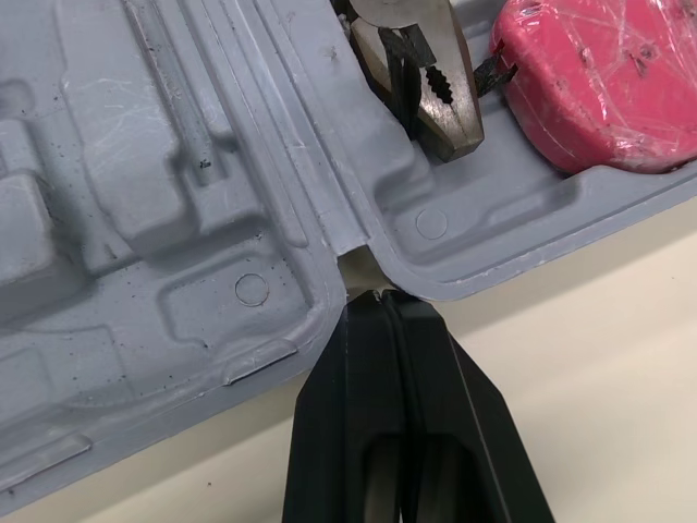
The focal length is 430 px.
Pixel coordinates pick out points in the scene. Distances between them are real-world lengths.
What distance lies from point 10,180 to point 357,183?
0.074m

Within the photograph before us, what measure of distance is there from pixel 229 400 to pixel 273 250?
0.121ft

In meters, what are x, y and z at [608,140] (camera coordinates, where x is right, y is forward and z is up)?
(0.059, 0.096, 0.029)

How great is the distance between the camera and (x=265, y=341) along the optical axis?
0.085m

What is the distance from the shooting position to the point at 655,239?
0.386 feet

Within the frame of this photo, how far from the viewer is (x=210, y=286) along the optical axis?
101mm

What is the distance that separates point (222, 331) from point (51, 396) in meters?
0.040

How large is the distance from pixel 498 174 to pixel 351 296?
0.051 metres

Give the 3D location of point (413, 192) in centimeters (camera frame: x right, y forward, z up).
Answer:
(1.6, 10.5, 1.9)

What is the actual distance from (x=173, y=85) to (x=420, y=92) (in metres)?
0.059

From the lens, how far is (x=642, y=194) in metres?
0.099

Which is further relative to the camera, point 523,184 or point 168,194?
point 523,184

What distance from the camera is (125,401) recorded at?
0.311ft

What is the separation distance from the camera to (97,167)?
0.297ft

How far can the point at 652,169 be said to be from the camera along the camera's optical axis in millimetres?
99

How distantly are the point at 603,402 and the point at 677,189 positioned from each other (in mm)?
56

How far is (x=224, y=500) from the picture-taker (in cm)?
10.0

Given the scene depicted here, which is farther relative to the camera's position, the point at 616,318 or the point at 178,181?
the point at 616,318

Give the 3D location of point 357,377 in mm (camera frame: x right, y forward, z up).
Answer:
(1, 68, -18)

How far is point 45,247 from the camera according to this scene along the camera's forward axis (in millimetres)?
88

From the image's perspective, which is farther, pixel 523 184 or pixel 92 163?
pixel 523 184
